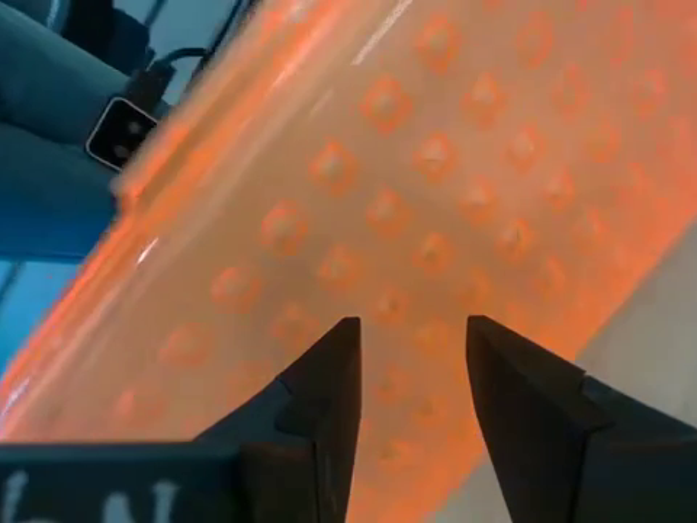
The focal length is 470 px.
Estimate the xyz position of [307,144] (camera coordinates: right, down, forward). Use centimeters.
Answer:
(-0.9, -2.7, 11.1)

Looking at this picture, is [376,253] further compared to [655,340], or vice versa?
[655,340]

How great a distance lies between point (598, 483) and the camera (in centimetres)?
5.7

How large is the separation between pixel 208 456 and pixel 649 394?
0.20 metres

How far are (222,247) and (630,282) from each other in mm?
129

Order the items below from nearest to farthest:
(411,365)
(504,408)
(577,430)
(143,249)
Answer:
1. (577,430)
2. (504,408)
3. (143,249)
4. (411,365)

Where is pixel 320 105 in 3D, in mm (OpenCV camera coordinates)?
(-6, -35, 109)

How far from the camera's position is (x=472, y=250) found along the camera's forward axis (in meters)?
0.13

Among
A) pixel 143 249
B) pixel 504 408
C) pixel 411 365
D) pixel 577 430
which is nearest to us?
pixel 577 430

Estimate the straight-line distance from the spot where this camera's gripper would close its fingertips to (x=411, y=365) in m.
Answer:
0.03

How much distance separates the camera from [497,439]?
9.0cm

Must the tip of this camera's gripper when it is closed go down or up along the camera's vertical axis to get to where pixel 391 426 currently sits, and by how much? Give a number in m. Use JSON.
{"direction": "down", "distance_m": 0.029}

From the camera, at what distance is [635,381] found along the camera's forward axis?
0.601 feet

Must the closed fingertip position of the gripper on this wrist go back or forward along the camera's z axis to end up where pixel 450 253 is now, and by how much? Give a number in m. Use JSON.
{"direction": "forward", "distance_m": 0.021}

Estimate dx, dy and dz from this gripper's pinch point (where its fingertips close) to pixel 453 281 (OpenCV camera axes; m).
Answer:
(0.013, -0.014, 0.024)

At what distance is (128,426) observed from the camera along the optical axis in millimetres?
120

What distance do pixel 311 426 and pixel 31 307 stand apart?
6.444ft

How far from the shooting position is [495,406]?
0.297 feet

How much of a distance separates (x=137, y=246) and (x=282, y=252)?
0.03 metres

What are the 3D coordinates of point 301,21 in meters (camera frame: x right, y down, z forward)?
(-0.010, -0.054, 0.108)

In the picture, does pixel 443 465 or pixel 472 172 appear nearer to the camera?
pixel 472 172

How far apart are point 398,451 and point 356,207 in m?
0.07

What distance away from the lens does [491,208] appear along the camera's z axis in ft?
0.42

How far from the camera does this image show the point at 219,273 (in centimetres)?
11.5

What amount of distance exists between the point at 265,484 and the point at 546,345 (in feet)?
0.42

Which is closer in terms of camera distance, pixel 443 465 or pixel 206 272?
pixel 206 272

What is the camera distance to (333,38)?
0.11 meters
